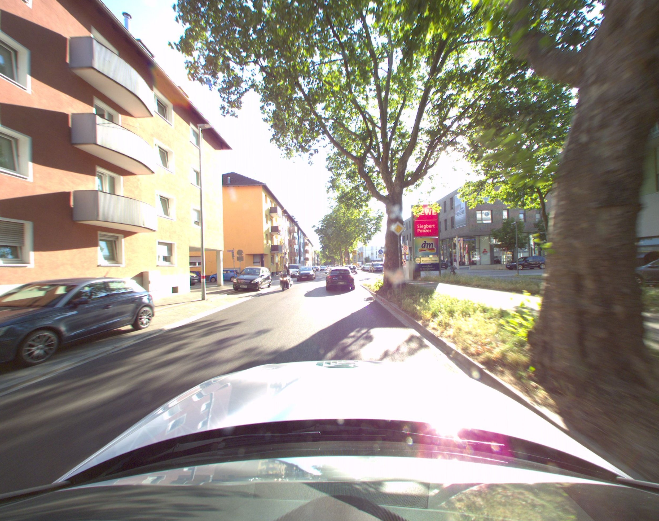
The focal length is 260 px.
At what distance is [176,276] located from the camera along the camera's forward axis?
602 inches

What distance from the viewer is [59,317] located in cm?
497

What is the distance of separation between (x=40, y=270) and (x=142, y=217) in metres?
3.77

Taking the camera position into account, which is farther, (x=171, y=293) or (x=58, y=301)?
(x=171, y=293)

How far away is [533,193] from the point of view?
18262mm

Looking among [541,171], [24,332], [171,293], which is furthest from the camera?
[171,293]

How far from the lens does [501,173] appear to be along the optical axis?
3166mm

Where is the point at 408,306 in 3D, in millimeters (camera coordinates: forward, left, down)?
(7388, -2288, 1326)

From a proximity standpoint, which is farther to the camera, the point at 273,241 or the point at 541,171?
the point at 273,241

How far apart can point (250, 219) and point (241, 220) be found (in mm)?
1216

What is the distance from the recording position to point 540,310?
291 cm

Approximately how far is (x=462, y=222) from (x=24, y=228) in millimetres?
44139

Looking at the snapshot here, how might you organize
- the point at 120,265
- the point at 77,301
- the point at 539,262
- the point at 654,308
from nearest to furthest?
the point at 77,301
the point at 654,308
the point at 120,265
the point at 539,262

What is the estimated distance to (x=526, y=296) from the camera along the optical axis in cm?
346

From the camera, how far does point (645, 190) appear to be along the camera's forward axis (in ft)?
53.8

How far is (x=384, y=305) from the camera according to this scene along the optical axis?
976cm

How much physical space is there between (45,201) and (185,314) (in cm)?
571

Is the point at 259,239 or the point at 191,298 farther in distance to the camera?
the point at 259,239

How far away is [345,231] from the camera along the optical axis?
54.1 m

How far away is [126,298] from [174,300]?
6816 millimetres

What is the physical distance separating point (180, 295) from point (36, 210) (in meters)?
7.55

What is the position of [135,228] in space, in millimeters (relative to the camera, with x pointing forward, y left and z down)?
(11280, 8344, -1372)

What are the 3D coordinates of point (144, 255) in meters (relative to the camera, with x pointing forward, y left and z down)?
(12.81, 9.09, -0.23)
